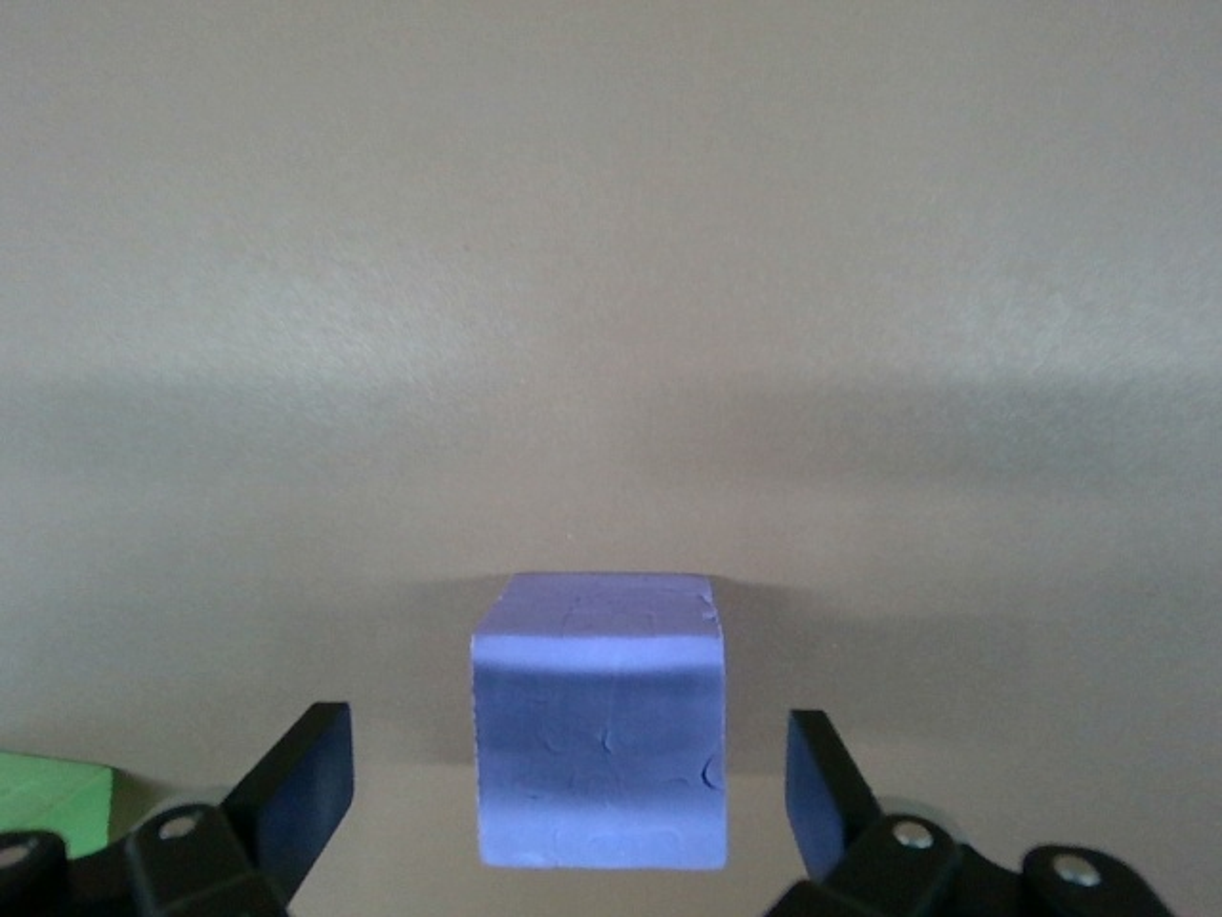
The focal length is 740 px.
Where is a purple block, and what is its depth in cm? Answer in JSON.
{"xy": [600, 667], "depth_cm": 16.9}
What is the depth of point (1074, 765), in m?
0.223
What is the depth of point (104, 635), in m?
0.240
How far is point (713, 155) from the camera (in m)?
0.212
